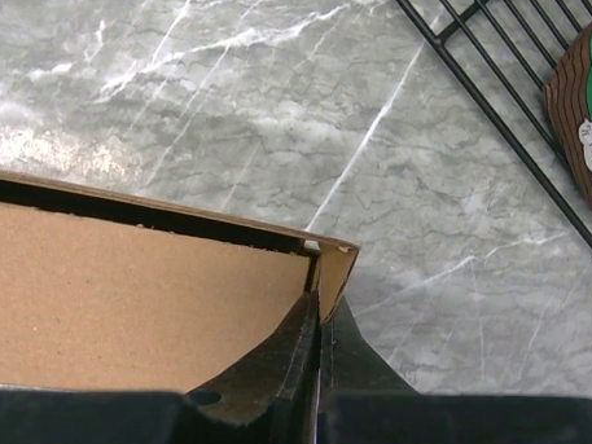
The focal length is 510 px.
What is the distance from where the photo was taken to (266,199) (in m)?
0.250

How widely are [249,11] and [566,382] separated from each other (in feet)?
0.869

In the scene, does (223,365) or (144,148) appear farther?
(144,148)

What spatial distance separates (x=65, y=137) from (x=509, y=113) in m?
0.223

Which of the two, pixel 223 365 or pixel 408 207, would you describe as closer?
pixel 223 365

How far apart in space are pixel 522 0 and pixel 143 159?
8.58 inches

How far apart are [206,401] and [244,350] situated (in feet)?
0.257

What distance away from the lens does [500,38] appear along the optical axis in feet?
0.891

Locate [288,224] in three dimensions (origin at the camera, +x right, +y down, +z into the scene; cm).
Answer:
(-0.3, 0.1, 25.2)

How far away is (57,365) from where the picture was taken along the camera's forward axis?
148 millimetres

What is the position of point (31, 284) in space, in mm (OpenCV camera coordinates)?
(-73, 17, 146)

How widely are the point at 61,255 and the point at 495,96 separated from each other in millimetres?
227

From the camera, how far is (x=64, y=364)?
0.148 meters

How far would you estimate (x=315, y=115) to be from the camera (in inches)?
10.05

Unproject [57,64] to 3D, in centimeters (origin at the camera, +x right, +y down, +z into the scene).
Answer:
(-10.4, -6.9, 23.6)

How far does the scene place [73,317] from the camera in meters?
0.147

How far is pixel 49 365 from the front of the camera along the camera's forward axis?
148mm

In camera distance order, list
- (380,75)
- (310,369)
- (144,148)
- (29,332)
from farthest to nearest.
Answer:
(380,75), (144,148), (29,332), (310,369)

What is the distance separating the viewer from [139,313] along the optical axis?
0.148 metres

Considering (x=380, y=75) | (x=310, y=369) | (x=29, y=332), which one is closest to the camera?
(x=310, y=369)

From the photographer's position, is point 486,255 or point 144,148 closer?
point 144,148

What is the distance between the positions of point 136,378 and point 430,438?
0.135 m

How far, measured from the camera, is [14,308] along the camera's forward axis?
0.146 meters
